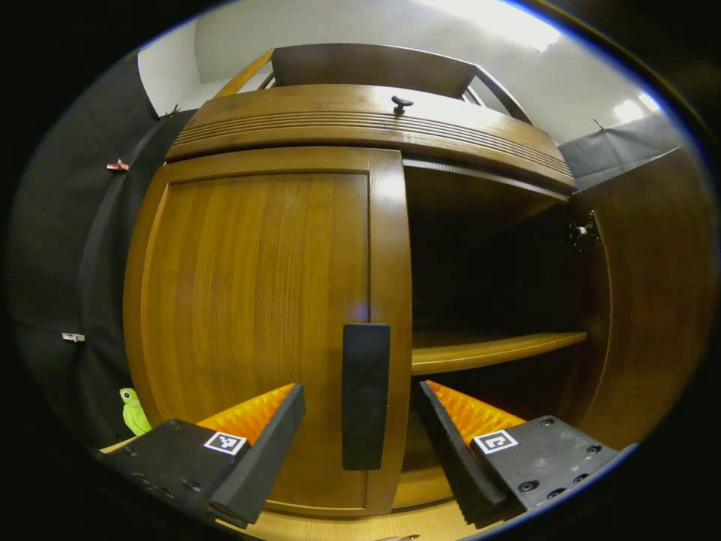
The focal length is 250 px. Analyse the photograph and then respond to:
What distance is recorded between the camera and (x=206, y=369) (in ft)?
0.511

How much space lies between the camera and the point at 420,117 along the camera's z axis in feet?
0.706

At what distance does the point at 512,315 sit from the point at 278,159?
0.475 m

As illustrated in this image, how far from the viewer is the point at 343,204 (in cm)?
18.3

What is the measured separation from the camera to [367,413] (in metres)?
0.136

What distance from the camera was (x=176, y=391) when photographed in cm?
14.6

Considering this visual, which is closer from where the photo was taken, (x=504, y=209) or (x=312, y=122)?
(x=312, y=122)

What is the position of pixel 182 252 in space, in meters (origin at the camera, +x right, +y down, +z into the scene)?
(-0.156, -0.018, 0.168)

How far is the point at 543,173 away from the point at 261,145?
0.331 m

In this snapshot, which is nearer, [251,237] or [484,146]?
[251,237]

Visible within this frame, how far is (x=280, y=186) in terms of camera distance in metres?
0.181

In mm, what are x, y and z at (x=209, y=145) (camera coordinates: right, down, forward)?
(-160, -152, 185)

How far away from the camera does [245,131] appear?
7.57 inches

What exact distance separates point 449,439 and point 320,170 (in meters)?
0.222

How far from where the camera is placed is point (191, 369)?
15.3 cm

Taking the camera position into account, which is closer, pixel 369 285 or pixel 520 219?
pixel 369 285

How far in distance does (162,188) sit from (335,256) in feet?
0.667
